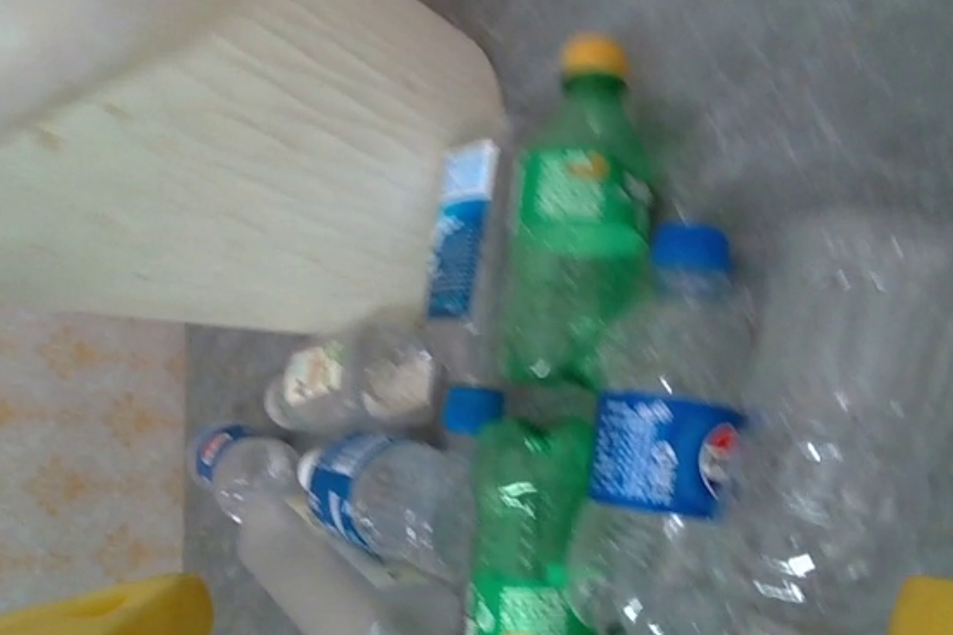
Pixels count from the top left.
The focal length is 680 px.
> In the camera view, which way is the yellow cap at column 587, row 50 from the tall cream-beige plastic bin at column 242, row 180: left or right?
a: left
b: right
b
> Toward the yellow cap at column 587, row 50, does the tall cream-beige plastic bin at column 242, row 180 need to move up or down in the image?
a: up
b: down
a
